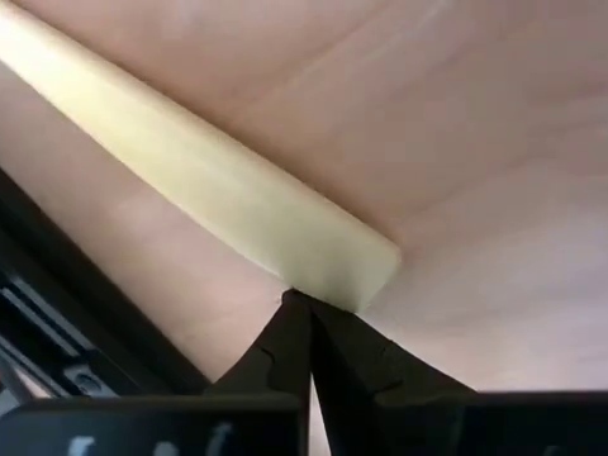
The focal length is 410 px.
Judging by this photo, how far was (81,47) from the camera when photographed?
0.273 ft

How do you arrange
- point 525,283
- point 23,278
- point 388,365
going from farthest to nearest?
point 23,278 > point 525,283 > point 388,365

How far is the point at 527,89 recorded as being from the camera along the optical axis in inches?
2.67

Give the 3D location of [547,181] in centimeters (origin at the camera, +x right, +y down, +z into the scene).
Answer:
(4.2, -0.8, 7.6)

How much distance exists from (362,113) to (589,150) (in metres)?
0.04

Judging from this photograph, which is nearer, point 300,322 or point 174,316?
point 300,322

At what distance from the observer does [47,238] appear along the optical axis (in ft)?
0.40

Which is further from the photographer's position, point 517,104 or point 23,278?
point 23,278

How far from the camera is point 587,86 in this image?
0.07m

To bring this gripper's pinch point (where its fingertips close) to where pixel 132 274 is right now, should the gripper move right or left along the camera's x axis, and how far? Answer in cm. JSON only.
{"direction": "left", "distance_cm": 5.6}

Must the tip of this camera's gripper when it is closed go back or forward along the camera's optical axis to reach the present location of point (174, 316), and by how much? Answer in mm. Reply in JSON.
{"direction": "forward", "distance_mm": 25}

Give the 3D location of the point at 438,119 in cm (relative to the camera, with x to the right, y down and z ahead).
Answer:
(2.3, -1.9, 7.4)

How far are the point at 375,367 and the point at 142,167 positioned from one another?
6.8 cm

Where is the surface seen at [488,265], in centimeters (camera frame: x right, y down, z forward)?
(3.8, 0.8, 8.8)

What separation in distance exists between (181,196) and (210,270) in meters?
0.03

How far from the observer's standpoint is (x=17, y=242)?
0.12 meters

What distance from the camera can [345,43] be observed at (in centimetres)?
7.1

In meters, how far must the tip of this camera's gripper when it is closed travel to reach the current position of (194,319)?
0.04

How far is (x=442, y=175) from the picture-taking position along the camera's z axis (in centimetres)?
8.0

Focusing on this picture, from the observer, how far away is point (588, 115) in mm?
68

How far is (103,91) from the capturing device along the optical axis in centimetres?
8.5

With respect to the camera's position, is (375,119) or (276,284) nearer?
(375,119)

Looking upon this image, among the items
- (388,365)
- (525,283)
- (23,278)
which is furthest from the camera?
(23,278)

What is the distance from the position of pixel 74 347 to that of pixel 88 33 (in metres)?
0.10

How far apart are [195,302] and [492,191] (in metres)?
0.09

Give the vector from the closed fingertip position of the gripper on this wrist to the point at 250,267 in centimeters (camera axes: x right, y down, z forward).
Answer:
(-1.4, -1.0, -0.2)
